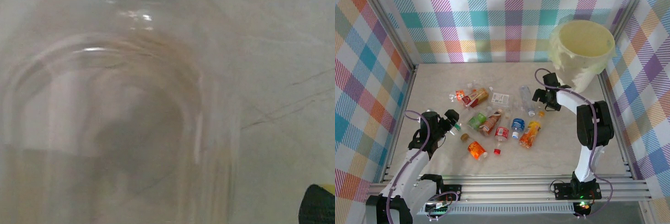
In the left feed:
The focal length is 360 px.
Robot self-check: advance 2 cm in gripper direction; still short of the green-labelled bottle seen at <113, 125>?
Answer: Yes.
